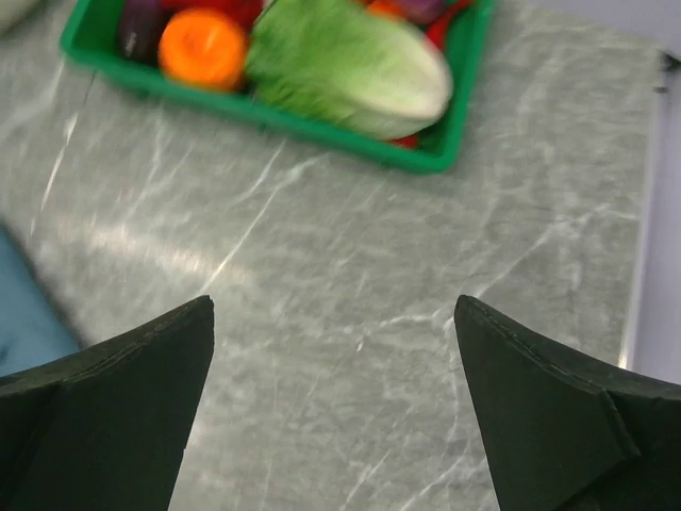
1. Is the target, the garment at <34, 338>, left or right of where the fingers are?
Left
